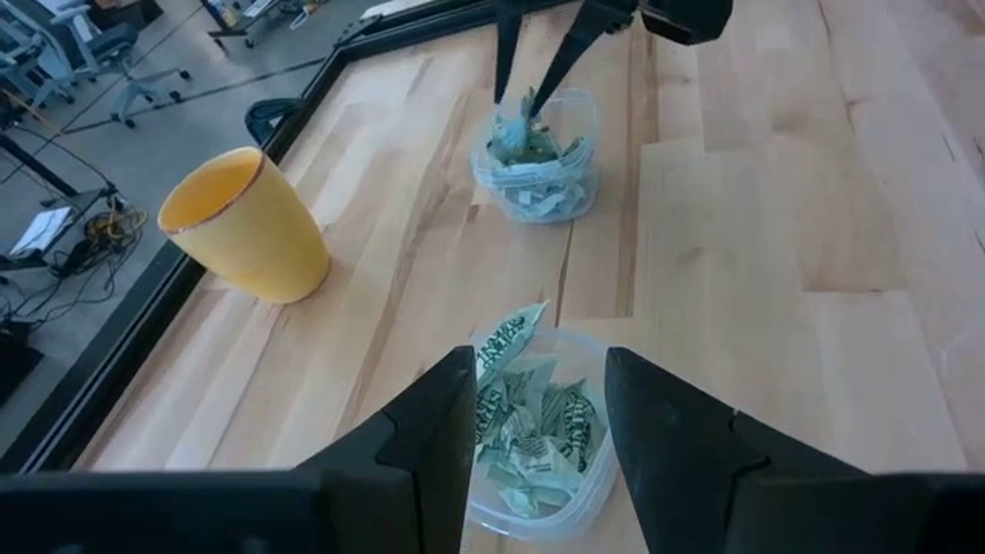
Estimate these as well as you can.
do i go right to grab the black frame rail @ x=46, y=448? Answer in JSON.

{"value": false}

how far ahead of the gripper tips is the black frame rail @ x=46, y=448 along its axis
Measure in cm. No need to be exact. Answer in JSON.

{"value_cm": 20}

